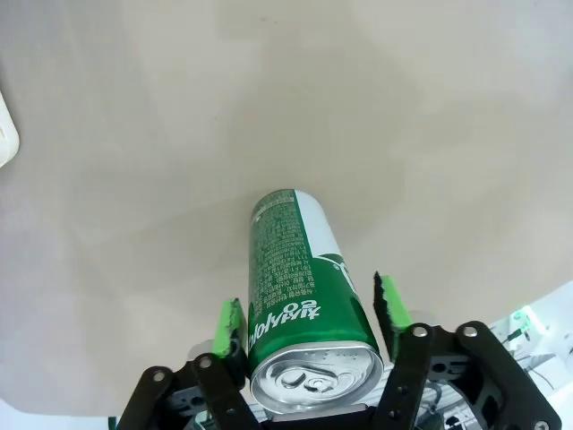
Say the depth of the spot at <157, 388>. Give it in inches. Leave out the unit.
3.5
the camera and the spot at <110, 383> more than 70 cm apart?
No.
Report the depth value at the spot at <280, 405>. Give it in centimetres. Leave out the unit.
11.1
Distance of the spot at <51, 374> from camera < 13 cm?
No.
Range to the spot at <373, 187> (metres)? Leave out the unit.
0.222
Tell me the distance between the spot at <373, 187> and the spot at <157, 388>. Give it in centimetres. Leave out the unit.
18.5
